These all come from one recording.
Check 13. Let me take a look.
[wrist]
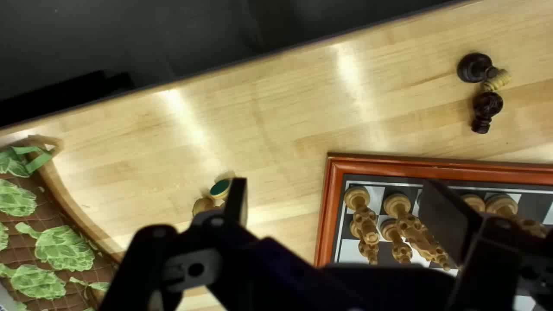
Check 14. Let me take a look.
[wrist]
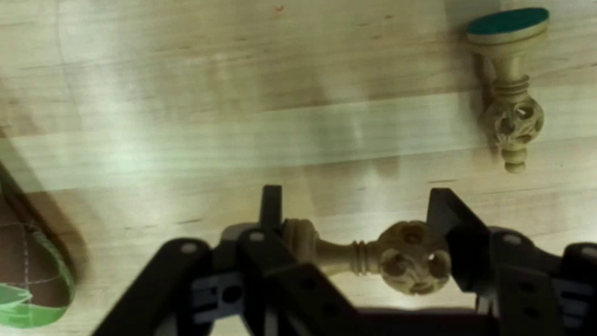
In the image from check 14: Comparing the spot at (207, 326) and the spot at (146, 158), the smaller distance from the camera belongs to the spot at (207, 326).
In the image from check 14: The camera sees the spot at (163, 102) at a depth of 176 millimeters.
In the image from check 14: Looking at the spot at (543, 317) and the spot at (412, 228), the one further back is the spot at (412, 228).
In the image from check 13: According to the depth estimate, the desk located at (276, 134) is 371 millimeters from the camera.
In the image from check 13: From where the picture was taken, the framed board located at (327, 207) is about 393 millimeters away.
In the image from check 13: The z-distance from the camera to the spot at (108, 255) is 451 millimeters.
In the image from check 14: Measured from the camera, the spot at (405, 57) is 178 millimeters away.
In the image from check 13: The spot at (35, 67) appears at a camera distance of 1173 millimeters.
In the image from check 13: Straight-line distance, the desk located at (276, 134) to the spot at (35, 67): 1238 millimeters.
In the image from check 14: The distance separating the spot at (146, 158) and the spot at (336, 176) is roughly 86 millimeters.
